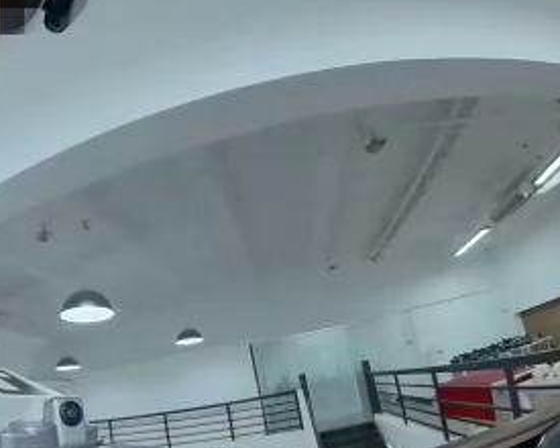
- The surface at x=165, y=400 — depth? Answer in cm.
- 559.0 cm
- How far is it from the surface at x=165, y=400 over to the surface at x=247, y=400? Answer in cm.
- 183.6 cm
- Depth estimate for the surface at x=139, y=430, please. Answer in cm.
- 516.4 cm
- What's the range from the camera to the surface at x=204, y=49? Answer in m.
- 1.091 m
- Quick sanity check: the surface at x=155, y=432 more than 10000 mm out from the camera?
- no
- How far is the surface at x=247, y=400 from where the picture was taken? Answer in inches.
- 221.7 in
